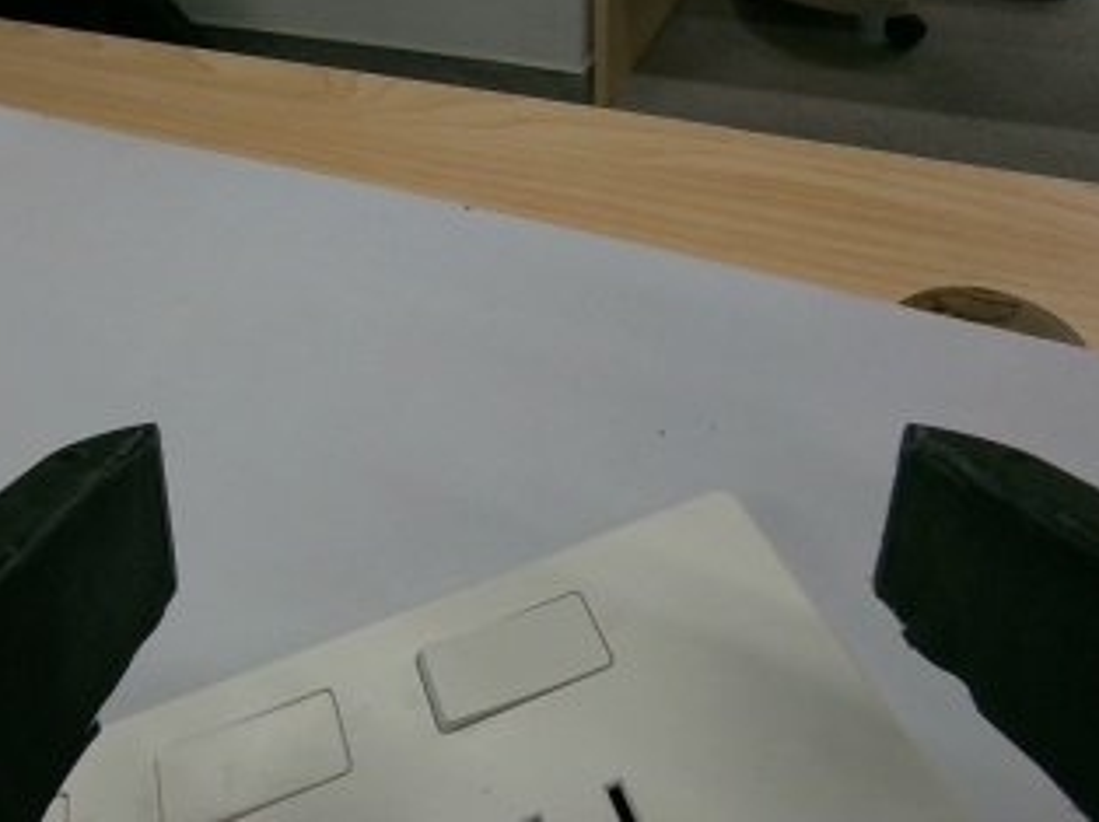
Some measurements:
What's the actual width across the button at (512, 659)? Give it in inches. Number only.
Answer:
0.5
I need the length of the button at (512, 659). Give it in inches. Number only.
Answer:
1.1
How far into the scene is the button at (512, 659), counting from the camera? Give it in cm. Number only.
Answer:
12.1
